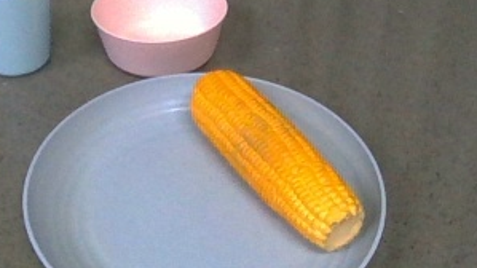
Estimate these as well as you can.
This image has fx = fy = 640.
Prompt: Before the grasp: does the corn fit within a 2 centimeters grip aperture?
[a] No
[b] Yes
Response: [a]

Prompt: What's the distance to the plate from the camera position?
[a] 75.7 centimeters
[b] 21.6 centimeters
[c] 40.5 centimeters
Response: [c]

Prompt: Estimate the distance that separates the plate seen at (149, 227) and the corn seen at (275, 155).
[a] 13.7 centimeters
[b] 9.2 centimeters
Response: [b]

